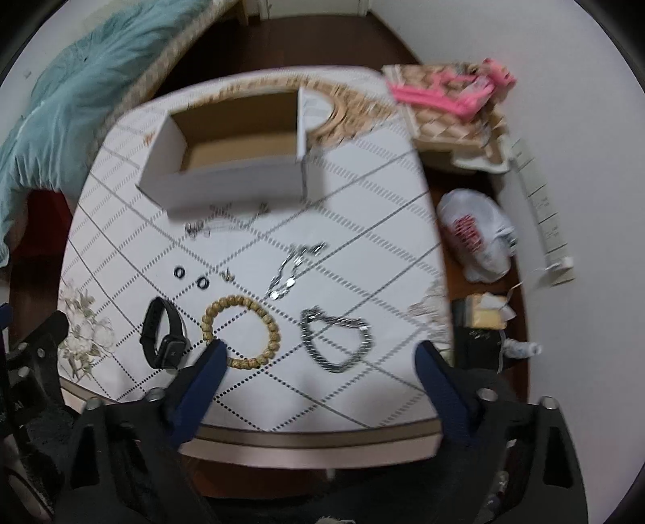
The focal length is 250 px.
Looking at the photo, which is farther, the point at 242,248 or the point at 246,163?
the point at 242,248

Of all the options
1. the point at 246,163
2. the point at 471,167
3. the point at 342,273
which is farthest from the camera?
the point at 471,167

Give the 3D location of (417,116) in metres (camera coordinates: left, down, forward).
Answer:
(-0.292, -0.477, 0.601)

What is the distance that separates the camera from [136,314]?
0.782 ft

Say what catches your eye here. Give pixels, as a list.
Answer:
- cardboard box (234, 161)
- wooden bead bracelet (240, 331)
- thin chain (294, 266)
- silver chain bracelet (337, 339)

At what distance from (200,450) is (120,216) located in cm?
33.2

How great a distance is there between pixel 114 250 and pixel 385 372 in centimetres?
37.7

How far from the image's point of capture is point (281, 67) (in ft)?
3.25

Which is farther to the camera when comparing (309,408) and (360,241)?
(360,241)

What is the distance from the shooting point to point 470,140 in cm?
56.3

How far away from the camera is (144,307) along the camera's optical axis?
24.1cm

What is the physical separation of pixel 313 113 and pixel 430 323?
1.041ft

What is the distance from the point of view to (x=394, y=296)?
243 mm

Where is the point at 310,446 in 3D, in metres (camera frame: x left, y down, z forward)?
(0.010, 0.173, 0.206)

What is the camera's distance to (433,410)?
21.2cm

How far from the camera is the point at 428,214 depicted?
0.27 m

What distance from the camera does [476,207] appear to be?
23.91 inches

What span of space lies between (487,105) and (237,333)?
3.063 feet
